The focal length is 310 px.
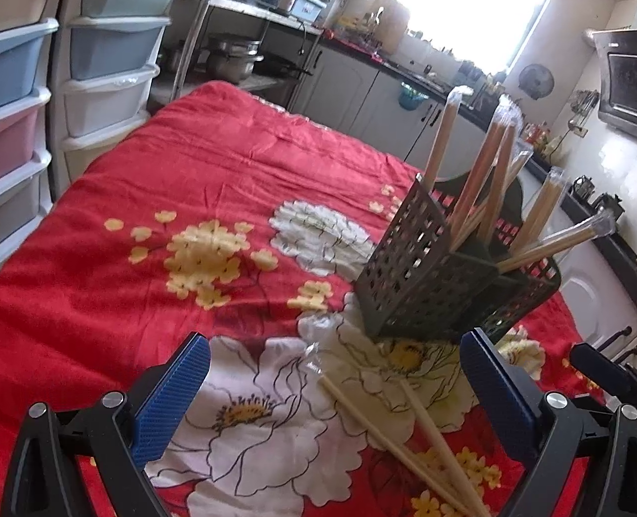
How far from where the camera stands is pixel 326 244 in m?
0.306

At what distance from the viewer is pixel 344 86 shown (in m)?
1.707

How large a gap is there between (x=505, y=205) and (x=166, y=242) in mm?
306

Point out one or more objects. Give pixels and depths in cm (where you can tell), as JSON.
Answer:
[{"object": "dark perforated utensil basket", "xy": [436, 279], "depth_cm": 20.8}, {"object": "dark countertop", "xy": [631, 264]}]

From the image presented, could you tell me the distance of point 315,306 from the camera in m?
0.245

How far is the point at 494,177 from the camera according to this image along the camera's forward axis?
0.199 m

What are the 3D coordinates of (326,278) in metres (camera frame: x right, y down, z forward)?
(0.007, 0.018, 0.278)

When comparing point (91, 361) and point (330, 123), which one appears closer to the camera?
point (91, 361)

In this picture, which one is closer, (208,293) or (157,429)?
(157,429)

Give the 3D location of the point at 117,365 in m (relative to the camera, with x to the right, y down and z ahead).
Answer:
(-0.117, 0.062, 0.143)

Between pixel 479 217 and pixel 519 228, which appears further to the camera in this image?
pixel 519 228

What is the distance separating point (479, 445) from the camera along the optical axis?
20.1cm

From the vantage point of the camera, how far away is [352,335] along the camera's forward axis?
9.11 inches

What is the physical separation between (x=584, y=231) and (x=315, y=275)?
0.246m

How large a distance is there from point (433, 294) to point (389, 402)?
0.288 feet

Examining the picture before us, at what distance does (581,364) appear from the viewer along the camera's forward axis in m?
0.141

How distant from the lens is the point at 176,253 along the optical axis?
0.736ft

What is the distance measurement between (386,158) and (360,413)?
514mm
